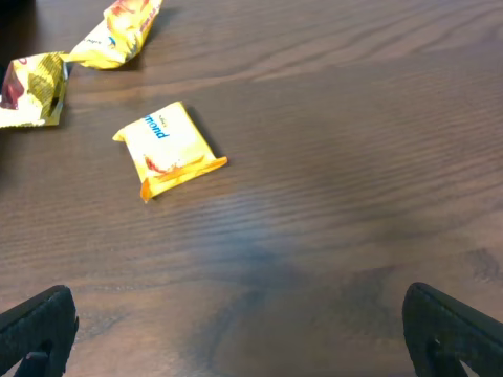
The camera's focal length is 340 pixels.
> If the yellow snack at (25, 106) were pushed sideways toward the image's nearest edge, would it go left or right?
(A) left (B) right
A
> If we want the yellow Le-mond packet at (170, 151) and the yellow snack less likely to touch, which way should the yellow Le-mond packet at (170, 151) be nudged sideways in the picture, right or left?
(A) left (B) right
B
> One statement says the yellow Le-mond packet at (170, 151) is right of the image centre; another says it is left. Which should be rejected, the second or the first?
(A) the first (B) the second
A
